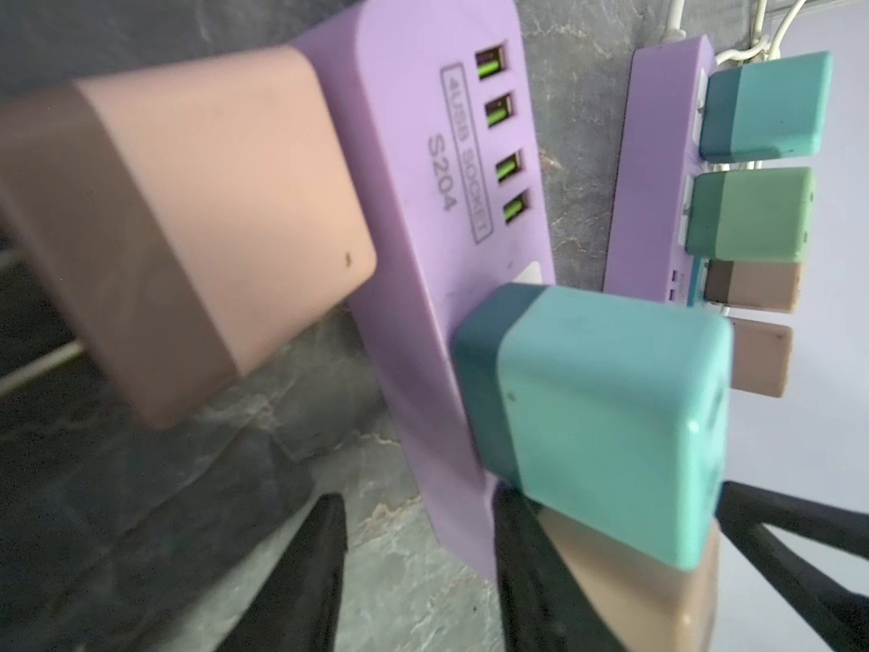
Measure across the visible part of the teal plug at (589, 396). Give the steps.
Physical size ≈ 4.4 cm
Opposite edges: (569, 517), (607, 294)
Size in pixels = √((607 − 569)² + (517 − 294)²) = 226 px
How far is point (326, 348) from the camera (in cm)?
10.2
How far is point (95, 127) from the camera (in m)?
0.045
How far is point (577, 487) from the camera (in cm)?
7.8
